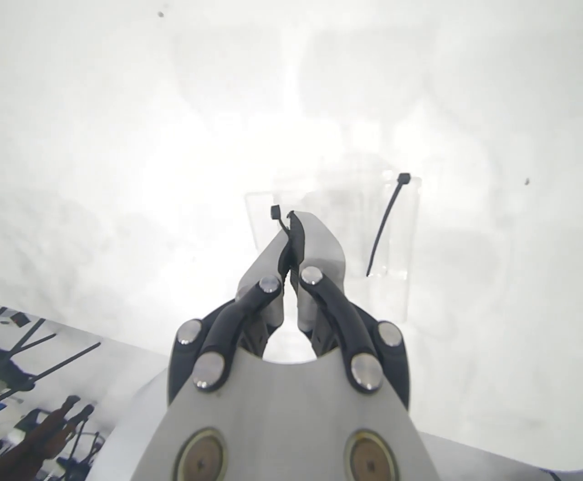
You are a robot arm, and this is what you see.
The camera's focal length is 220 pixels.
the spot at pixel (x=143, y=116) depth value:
15.0 cm
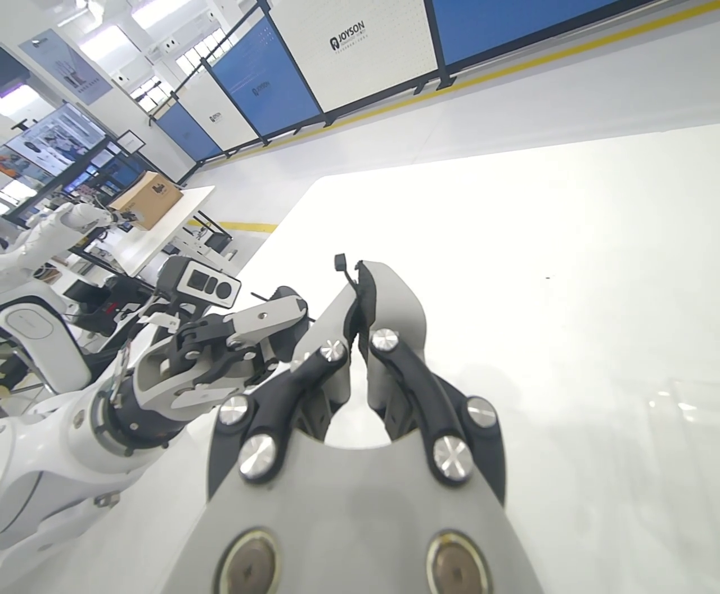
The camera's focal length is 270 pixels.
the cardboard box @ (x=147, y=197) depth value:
142.3 cm
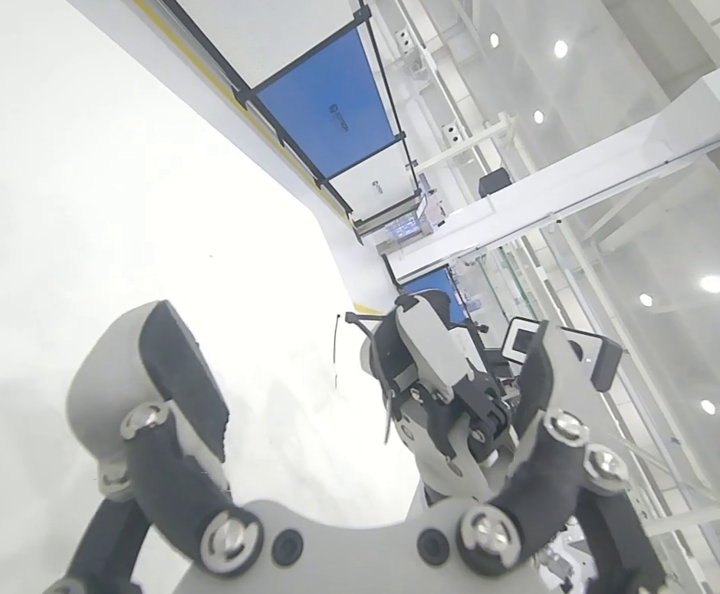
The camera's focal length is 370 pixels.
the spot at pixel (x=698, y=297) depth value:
304.0 cm
